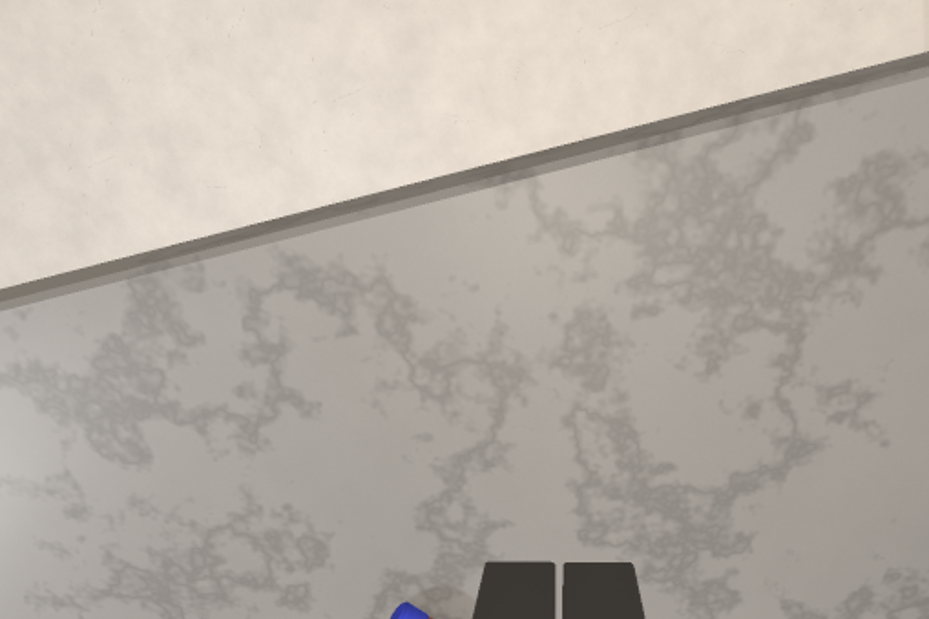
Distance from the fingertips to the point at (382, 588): 5.6 in.
